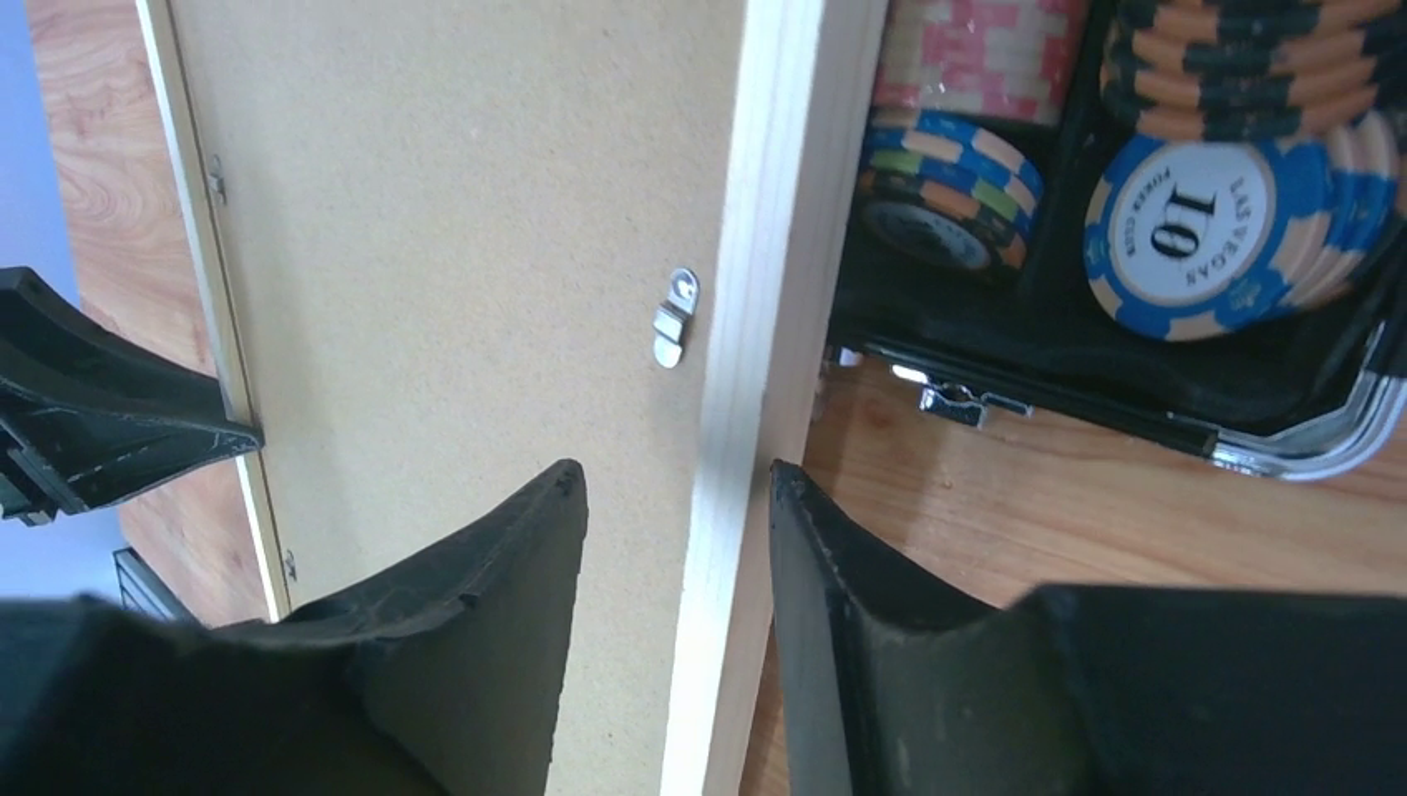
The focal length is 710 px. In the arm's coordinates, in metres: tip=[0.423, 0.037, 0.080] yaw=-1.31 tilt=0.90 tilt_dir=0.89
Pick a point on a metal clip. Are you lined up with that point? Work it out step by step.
Metal clip: pixel (681, 302)
Going straight down, the gripper lands at: (700, 467)
Error right in the image ≈ -0.011 m
Error up in the image ≈ 0.036 m
Image right, in the arm's axes = (cos(yaw), sin(yaw)) = (cos(-1.31), sin(-1.31)) = (0.258, -0.966)
Image up, in the arm's axes = (-sin(yaw), cos(yaw)) = (0.966, 0.258)
Move = error right × image right + error up × image up = -0.011 × (0.258, -0.966) + 0.036 × (0.966, 0.258) = (0.032, 0.020) m
Target = tip + move = (0.423, 0.037) + (0.032, 0.020) = (0.455, 0.057) m
Length of the move = √(0.032² + 0.020²) = 0.038 m
Lined up (within 0.02 m)? 0.038 ≥ 0.02, so no
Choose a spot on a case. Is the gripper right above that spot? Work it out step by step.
Case: pixel (1273, 398)
Going straight down, the gripper lands at: (700, 467)
Error right in the image ≈ 0.097 m
Error up in the image ≈ 0.024 m
Image right, in the arm's axes = (cos(yaw), sin(yaw)) = (cos(-1.31), sin(-1.31)) = (0.258, -0.966)
Image up, in the arm's axes = (-sin(yaw), cos(yaw)) = (0.966, 0.258)
Move = error right × image right + error up × image up = 0.097 × (0.258, -0.966) + 0.024 × (0.966, 0.258) = (0.048, -0.088) m
Target = tip + move = (0.423, 0.037) + (0.048, -0.088) = (0.471, -0.051) m
Length of the move = √(0.048² + (-0.088)²) = 0.100 m
Lined up (within 0.02 m)? 0.100 ≥ 0.02, so no
